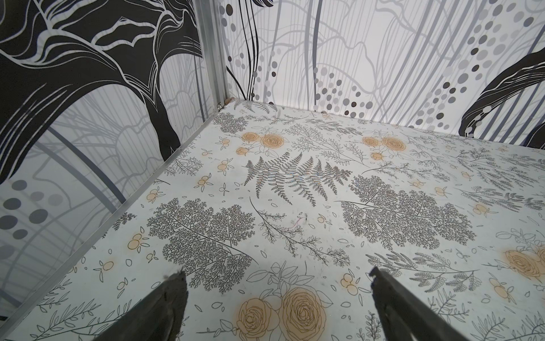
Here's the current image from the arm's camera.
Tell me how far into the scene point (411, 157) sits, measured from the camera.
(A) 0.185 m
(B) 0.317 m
B
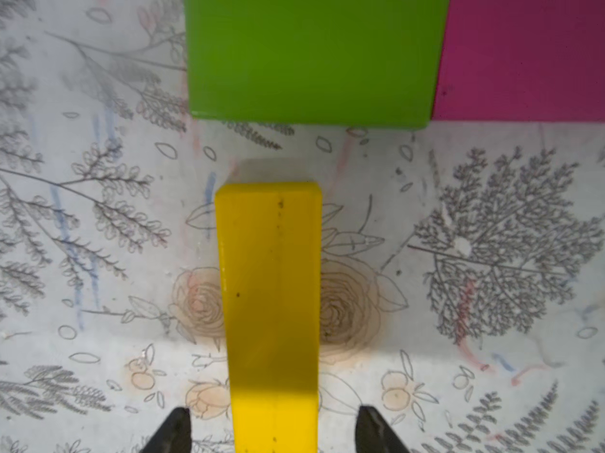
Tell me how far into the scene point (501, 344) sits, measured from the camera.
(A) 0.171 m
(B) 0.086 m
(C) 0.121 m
C
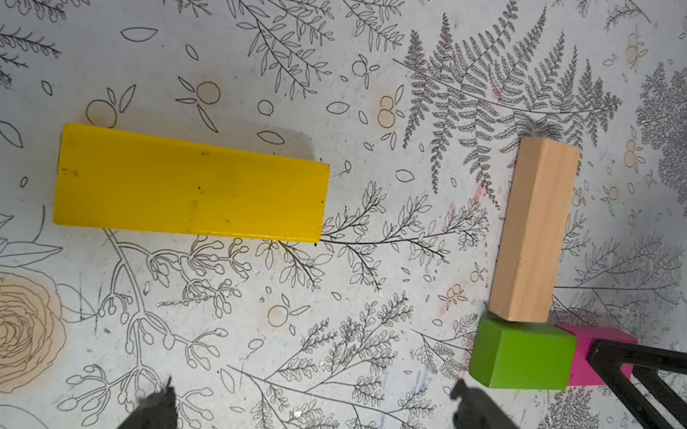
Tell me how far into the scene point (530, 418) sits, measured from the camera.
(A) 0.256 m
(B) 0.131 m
A
